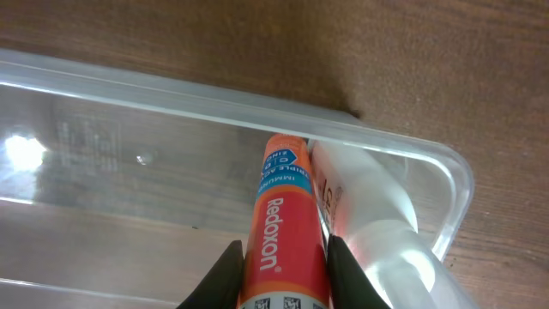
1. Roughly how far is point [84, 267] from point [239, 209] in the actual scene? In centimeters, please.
The estimated distance from point [239, 209] to point [84, 267] is 15.0 cm.
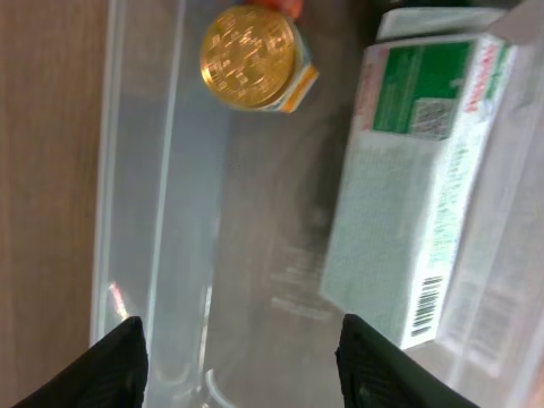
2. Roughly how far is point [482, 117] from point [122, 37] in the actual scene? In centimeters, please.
The estimated distance from point [122, 37] to point [482, 117] is 19.6 cm.
